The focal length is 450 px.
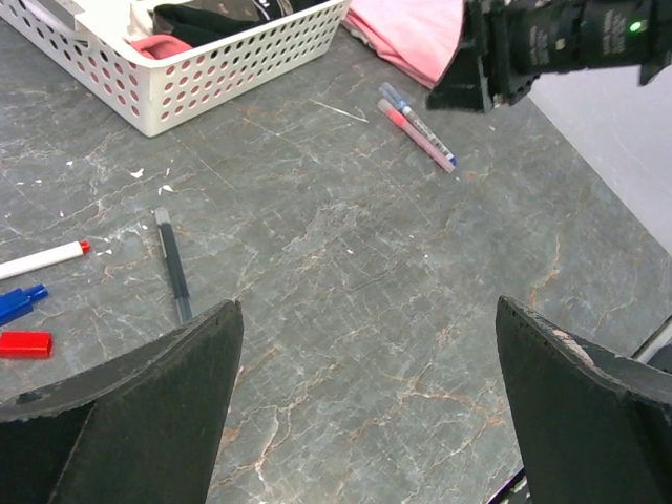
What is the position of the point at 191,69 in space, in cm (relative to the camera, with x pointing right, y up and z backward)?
(-11.2, 14.3, -36.6)

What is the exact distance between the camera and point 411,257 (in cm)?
42.5

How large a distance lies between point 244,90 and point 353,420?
329 mm

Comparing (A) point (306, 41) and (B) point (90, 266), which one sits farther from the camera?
(A) point (306, 41)

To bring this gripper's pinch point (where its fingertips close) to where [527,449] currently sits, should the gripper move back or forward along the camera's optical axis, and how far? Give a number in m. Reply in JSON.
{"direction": "back", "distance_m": 0.034}

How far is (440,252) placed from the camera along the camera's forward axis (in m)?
0.442

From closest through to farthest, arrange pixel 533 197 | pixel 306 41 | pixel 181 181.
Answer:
1. pixel 181 181
2. pixel 306 41
3. pixel 533 197

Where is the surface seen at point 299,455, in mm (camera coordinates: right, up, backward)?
(-23, -133, -298)

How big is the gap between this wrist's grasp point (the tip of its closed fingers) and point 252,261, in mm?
229

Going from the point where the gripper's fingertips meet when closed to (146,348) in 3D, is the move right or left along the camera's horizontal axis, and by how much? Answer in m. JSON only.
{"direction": "left", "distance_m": 0.054}

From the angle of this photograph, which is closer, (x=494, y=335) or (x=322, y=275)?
(x=322, y=275)

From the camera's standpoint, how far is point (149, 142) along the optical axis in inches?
15.53

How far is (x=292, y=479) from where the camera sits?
289 mm

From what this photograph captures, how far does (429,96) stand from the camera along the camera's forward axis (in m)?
0.459

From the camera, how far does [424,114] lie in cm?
56.4

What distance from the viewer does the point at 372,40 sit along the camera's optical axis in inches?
22.87

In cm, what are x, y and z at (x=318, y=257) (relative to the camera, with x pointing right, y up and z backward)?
(-1.4, -0.5, -38.9)

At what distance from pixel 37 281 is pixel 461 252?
13.82 inches

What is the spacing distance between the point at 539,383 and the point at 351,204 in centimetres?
34.1

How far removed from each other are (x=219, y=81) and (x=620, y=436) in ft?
1.355

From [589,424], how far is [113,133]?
15.92 inches

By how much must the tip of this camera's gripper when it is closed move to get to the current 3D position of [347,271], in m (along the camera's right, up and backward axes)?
(-0.001, 0.002, -0.243)

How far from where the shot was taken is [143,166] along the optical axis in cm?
38.0

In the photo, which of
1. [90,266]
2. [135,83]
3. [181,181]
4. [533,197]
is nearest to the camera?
[90,266]

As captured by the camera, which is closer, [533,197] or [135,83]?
[135,83]

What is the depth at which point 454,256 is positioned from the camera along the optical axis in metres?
0.446

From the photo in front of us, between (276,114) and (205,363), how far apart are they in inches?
15.36
